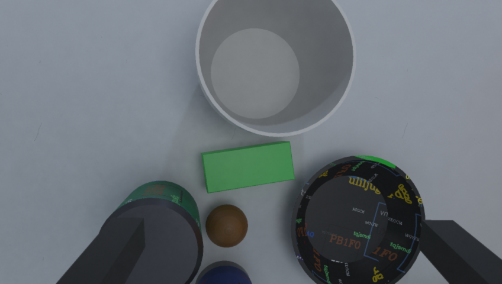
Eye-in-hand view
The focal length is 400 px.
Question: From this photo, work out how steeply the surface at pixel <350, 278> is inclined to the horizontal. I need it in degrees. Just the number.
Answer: 57

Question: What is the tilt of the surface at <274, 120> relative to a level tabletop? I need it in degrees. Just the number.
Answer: 74

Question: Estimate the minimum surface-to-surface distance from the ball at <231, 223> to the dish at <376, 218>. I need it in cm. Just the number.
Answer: 4

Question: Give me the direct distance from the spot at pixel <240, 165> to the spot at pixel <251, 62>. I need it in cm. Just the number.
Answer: 10

